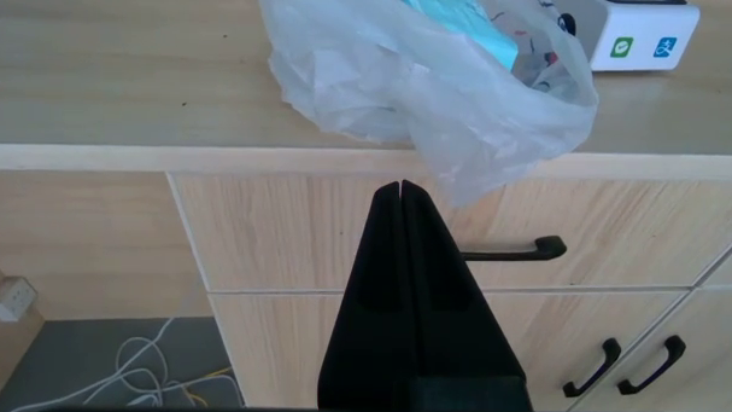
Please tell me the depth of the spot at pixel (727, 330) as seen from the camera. 17.5 inches
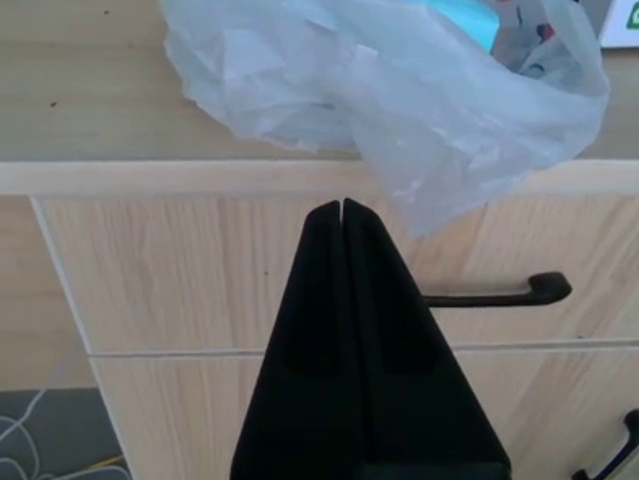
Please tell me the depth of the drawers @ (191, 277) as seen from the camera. 12.4 inches
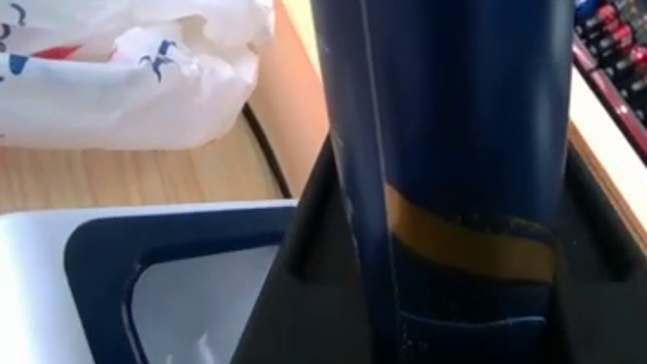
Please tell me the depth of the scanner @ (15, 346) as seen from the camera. 4.4 inches
